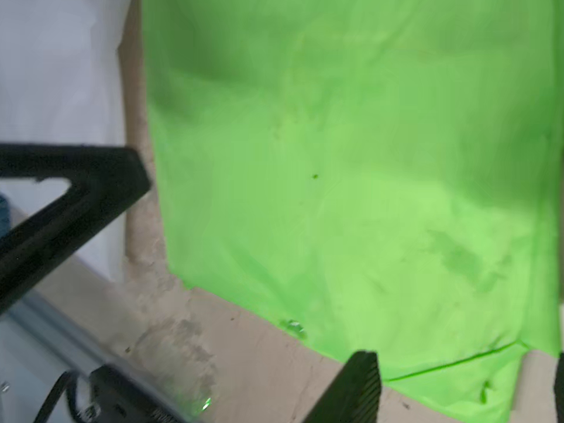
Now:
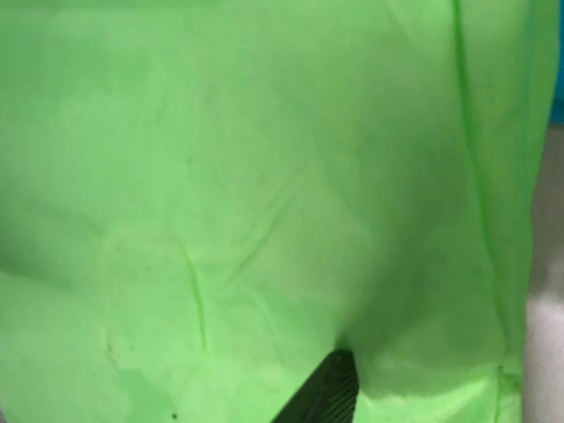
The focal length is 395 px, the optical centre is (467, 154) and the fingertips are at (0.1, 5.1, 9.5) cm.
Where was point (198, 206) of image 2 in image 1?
[368, 0]
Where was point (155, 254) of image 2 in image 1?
[330, 42]
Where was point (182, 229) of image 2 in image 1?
[354, 19]
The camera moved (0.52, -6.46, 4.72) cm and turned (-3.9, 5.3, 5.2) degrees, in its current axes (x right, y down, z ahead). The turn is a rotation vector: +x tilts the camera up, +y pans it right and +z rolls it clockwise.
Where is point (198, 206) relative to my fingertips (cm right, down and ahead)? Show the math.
In image 1: (368, 0)
Lens distortion: small, but non-square pixels can throw off triangulation
Depth by eye ≈ 9.3 cm
Right of the camera = (x − centre x) × depth / focal length = (198 − 467) × 9.3 / 395 = -6.3 cm
Down from the camera = (y − centre y) × depth / focal length = (206 − 154) × 9.3 / 395 = 1.2 cm
From the fingertips = (right, down, depth) − fingertips = (-6.3, 1.2, 9.3) − (0.1, 5.1, 9.5) = (-6.4, -3.9, -0.2) cm
Is that point where the fingertips would close? no
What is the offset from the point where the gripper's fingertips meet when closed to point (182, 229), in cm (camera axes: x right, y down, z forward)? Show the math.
In image 1: (354, 19)
Lens distortion: small, but non-square pixels can throw off triangulation
Depth by eye ≈ 9.7 cm
Right of the camera = (x − centre x) × depth / focal length = (182 − 467) × 9.7 / 395 = -7.0 cm
Down from the camera = (y − centre y) × depth / focal length = (229 − 154) × 9.7 / 395 = 1.8 cm
From the fingertips = (right, down, depth) − fingertips = (-7.0, 1.8, 9.7) − (0.1, 5.1, 9.5) = (-7.1, -3.3, 0.2) cm
Is that point where the fingertips would close? no
